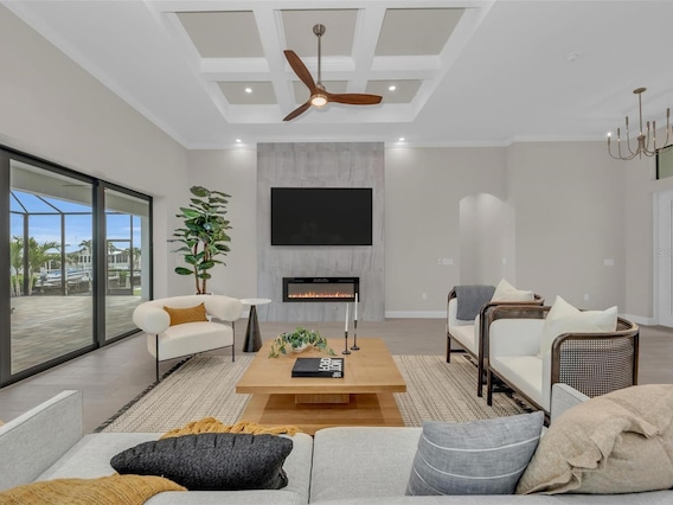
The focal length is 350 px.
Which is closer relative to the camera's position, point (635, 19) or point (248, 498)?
point (248, 498)

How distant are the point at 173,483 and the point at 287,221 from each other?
17.5 feet

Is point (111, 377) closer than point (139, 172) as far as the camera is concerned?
Yes

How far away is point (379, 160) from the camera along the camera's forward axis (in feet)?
20.1

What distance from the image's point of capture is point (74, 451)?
128 cm

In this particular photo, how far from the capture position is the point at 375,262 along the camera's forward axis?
609cm

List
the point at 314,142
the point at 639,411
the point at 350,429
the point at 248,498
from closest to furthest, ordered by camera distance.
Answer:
the point at 248,498
the point at 639,411
the point at 350,429
the point at 314,142

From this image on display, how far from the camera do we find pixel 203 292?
4.52m

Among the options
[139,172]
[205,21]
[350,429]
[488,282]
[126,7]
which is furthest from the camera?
[488,282]

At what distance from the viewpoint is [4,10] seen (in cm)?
256

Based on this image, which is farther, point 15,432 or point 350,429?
point 350,429

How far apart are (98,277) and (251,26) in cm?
329

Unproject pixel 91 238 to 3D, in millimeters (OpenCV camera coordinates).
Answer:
(-2916, -161, 4029)

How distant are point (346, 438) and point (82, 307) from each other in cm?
386

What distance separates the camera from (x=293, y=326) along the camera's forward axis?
5.60m

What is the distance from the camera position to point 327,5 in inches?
116

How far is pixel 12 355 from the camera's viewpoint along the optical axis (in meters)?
3.01

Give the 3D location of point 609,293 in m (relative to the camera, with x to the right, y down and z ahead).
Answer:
(4.59, 0.69, 6.15)

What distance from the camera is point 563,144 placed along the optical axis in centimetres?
610

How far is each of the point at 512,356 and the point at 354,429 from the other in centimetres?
169

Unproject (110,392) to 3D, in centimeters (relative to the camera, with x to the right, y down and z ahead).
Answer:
(-189, 117, 284)

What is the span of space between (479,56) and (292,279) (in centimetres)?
406

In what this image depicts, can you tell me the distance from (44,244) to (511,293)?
463cm
